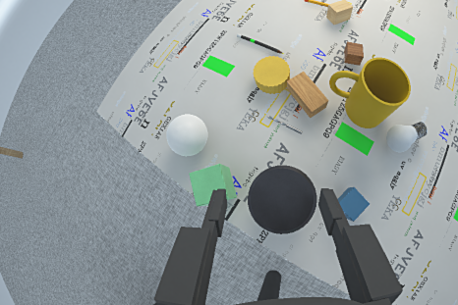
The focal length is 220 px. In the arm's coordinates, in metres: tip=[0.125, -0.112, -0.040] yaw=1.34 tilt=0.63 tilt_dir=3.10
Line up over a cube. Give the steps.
Cube: pixel (210, 182)
Where the gripper would land if it went straight down: (277, 196)
Gap right in the image: about -0.097 m
Gap up in the image: about 0.018 m
Image right, in the arm's axes = (cos(yaw), sin(yaw)) = (cos(1.34), sin(1.34)) = (0.229, 0.973)
Image up, in the arm's axes = (-sin(yaw), cos(yaw)) = (-0.973, 0.229)
Move = gap right * image right + gap up * image up = -0.097 * (0.229, 0.973) + 0.018 * (-0.973, 0.229) = (-0.040, -0.090) m
Target = tip + move = (0.125, -0.112) + (-0.040, -0.090) = (0.085, -0.202) m
Length of the move = sqrt((-0.040)^2 + (-0.090)^2) = 0.098 m
Lined up before moving (within 0.02 m)? 0.098 >= 0.02, so no
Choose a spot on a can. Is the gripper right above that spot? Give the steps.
Can: pixel (282, 199)
Where the gripper would land if it went straight down: (277, 196)
Gap right in the image: about 0.005 m
Gap up in the image: about -0.003 m
Image right, in the arm's axes = (cos(yaw), sin(yaw)) = (cos(1.34), sin(1.34)) = (0.229, 0.973)
Image up, in the arm's axes = (-sin(yaw), cos(yaw)) = (-0.973, 0.229)
Move = gap right * image right + gap up * image up = 0.005 * (0.229, 0.973) + (-0.003) * (-0.973, 0.229) = (0.004, 0.004) m
Target = tip + move = (0.125, -0.112) + (0.004, 0.004) = (0.129, -0.108) m
Length of the move = sqrt(0.004^2 + 0.004^2) = 0.006 m
Lined up (within 0.02 m)? 0.006 < 0.02, so yes
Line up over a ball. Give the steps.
Ball: pixel (187, 134)
Where the gripper would land if it went straight down: (277, 196)
Gap right in the image: about -0.131 m
Gap up in the image: about 0.086 m
Image right, in the arm's axes = (cos(yaw), sin(yaw)) = (cos(1.34), sin(1.34)) = (0.229, 0.973)
Image up, in the arm's axes = (-sin(yaw), cos(yaw)) = (-0.973, 0.229)
Move = gap right * image right + gap up * image up = -0.131 * (0.229, 0.973) + 0.086 * (-0.973, 0.229) = (-0.114, -0.108) m
Target = tip + move = (0.125, -0.112) + (-0.114, -0.108) = (0.011, -0.220) m
Length of the move = sqrt((-0.114)^2 + (-0.108)^2) = 0.157 m
Lined up before moving (within 0.02 m)? 0.157 >= 0.02, so no
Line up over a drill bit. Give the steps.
Drill bit: pixel (284, 124)
Where the gripper would land if it went straight down: (277, 196)
Gap right in the image: about 0.006 m
Gap up in the image: about 0.113 m
Image right, in the arm's axes = (cos(yaw), sin(yaw)) = (cos(1.34), sin(1.34)) = (0.229, 0.973)
Image up, in the arm's axes = (-sin(yaw), cos(yaw)) = (-0.973, 0.229)
Move = gap right * image right + gap up * image up = 0.006 * (0.229, 0.973) + 0.113 * (-0.973, 0.229) = (-0.109, 0.032) m
Target = tip + move = (0.125, -0.112) + (-0.109, 0.032) = (0.016, -0.080) m
Length of the move = sqrt((-0.109)^2 + 0.032^2) = 0.114 m
Lined up before moving (within 0.02 m)? 0.114 >= 0.02, so no
